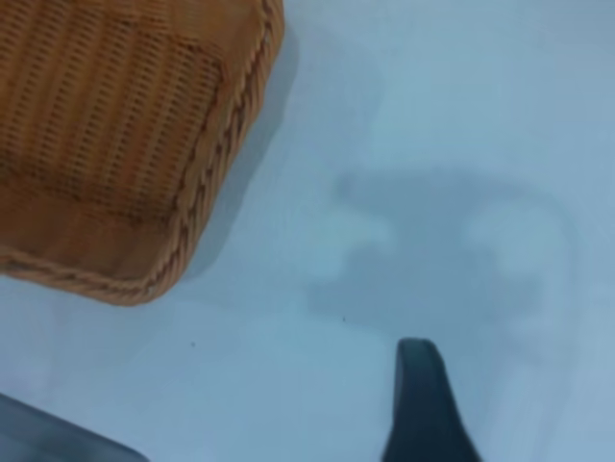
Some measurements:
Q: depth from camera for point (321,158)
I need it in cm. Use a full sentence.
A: Measured from the camera, point (321,158) is 40 cm away.
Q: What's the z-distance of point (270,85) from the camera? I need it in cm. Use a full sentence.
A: Seen from the camera, point (270,85) lies at a depth of 40 cm.
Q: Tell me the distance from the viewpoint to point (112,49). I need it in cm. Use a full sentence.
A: The image puts point (112,49) at a depth of 39 cm.
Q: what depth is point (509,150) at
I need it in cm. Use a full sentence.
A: The camera depth at point (509,150) is 40 cm.
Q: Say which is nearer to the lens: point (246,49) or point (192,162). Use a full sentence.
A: Depth-wise, of point (246,49) and point (192,162), the nearer is point (246,49).
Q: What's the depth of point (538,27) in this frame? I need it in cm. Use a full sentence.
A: The distance from the camera to point (538,27) is 39 cm.
